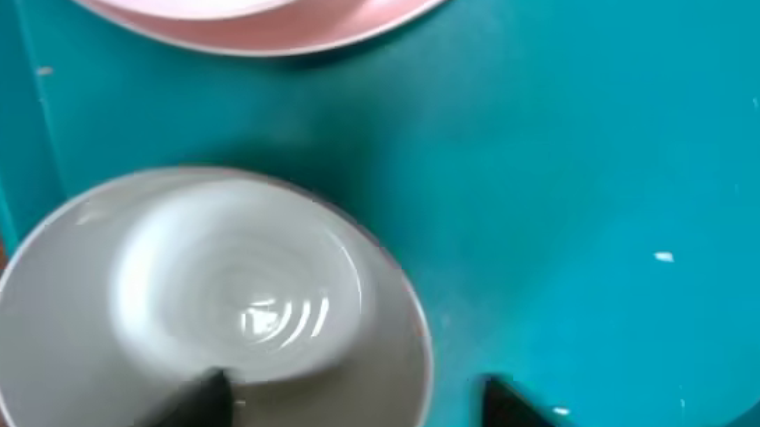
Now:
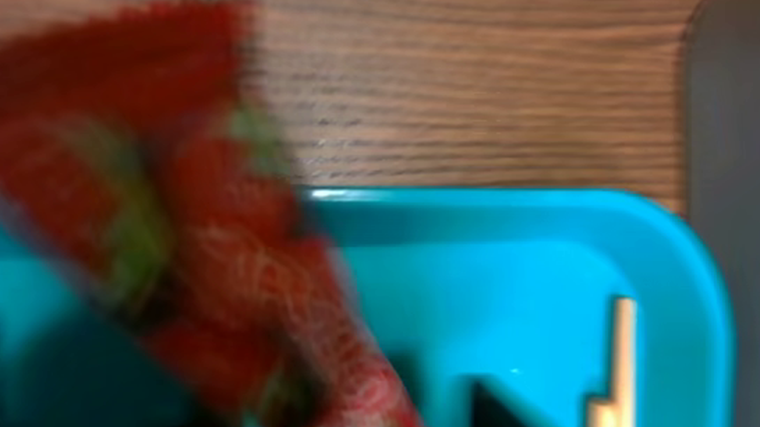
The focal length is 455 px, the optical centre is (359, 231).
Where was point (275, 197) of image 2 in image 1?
out of view
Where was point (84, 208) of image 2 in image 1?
out of view
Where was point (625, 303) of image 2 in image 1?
out of view
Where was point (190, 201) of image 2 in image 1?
out of view
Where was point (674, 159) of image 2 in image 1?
out of view
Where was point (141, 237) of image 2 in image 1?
out of view
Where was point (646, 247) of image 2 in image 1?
out of view
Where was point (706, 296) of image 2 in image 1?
out of view
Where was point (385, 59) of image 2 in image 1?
out of view
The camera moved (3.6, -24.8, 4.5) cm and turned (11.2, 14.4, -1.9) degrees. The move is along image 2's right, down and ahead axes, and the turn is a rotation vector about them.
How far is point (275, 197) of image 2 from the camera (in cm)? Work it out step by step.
In image 1: out of view, so can't triangulate
Depth ≈ 8.7 cm
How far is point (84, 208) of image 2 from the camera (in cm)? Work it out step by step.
In image 1: out of view, so can't triangulate
Depth ≈ 7.7 cm
